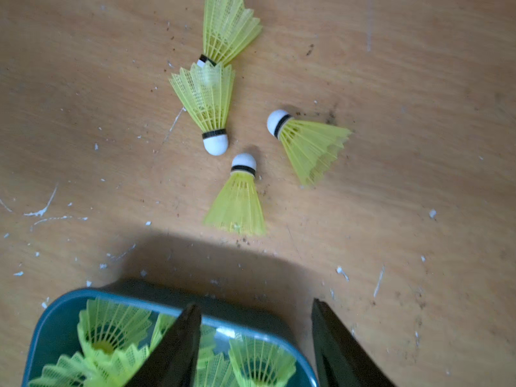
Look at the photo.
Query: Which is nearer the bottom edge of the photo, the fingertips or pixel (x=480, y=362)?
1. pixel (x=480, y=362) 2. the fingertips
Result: 1
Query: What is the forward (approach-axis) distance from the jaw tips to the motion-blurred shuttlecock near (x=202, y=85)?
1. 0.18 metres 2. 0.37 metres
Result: 1
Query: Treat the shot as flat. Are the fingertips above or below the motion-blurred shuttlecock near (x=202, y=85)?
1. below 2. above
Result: 1
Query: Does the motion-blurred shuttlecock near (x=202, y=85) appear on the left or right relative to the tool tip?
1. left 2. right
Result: 1
